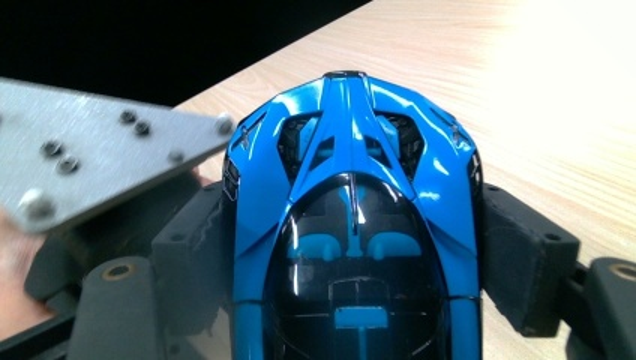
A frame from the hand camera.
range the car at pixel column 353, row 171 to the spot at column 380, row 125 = 14 mm.
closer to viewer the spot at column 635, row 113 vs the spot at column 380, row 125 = The spot at column 380, row 125.
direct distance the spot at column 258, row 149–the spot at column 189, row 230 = 23 mm.
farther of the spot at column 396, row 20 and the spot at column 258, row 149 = The spot at column 396, row 20.
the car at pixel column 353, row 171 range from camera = 73 mm.
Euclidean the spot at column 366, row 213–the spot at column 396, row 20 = 504 mm.
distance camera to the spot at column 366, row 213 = 71 mm.
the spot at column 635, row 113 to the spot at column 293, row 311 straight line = 288 mm.
